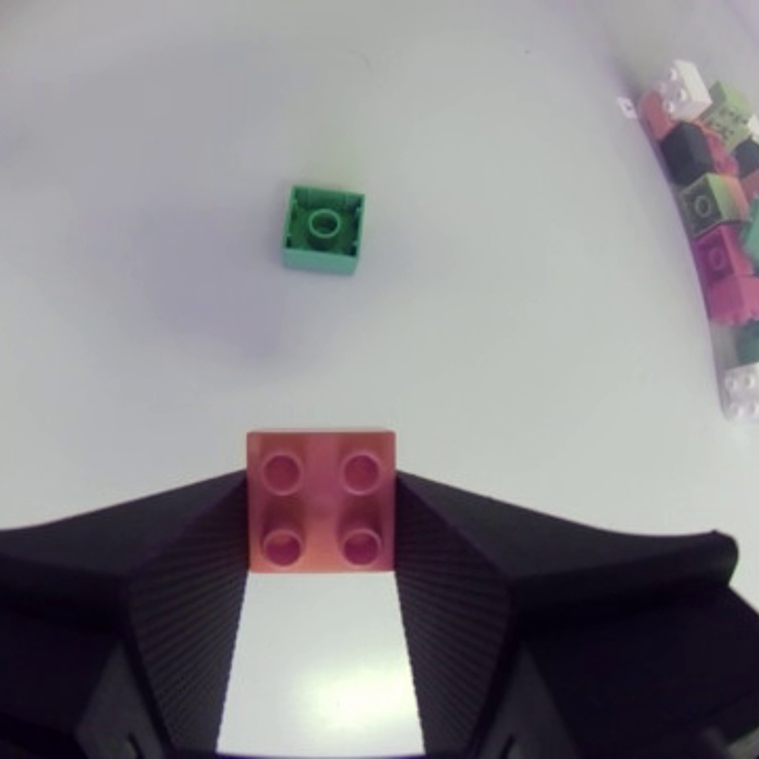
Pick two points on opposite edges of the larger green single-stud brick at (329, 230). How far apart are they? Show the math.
True span ≈ 3.3 cm
Endpoints: (285, 225), (359, 234)
Span in pixels = √((359 − 285)² + (234 − 225)²) = 75 px
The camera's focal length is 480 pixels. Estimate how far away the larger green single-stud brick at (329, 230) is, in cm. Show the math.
Depth = focal length × true span / span in pixels = 480 × 3.3 / 75 = 21.1 cm
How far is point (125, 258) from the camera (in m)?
0.209
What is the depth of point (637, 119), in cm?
25.3
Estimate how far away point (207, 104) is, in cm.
22.8
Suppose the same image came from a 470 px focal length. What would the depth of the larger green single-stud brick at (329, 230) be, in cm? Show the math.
Depth = focal length × true span / span in pixels = 470 × 3.3 / 75 = 20.7 cm
